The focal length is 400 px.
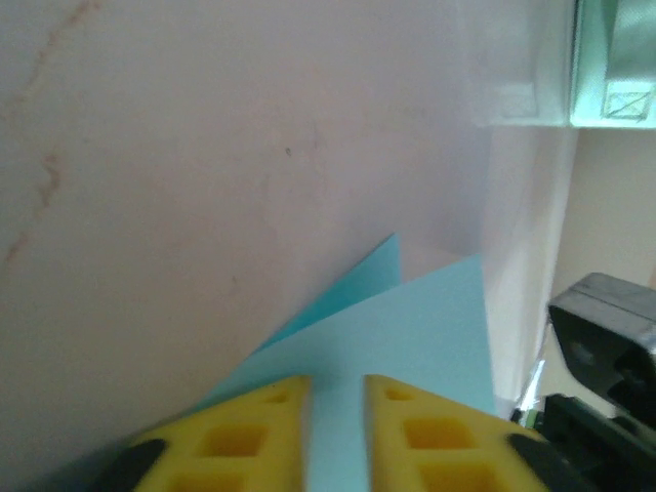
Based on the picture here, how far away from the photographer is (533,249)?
363mm

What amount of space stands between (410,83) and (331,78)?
0.039 meters

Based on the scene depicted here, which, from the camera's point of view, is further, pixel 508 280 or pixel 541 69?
pixel 508 280

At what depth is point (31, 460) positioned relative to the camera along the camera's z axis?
0.054 m

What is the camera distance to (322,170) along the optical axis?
93mm

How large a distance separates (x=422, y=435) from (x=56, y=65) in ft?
0.257

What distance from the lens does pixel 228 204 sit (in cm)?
7.3

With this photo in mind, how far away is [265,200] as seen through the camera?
80mm

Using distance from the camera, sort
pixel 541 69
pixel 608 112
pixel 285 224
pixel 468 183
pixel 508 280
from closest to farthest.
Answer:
1. pixel 285 224
2. pixel 468 183
3. pixel 541 69
4. pixel 508 280
5. pixel 608 112

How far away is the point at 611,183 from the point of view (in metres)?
0.532

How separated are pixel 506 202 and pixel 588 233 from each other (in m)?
0.414

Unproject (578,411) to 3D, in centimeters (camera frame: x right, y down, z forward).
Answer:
(10.8, 7.2, 17.2)

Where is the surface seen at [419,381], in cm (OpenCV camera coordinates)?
(3.5, 5.2, 15.4)

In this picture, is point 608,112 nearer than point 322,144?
No

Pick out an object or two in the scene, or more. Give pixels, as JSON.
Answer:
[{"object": "sheet", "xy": [410, 328]}]

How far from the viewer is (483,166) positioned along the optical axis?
194 mm

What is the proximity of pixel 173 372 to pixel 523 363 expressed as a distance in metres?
0.483

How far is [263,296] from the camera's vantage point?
8.5cm
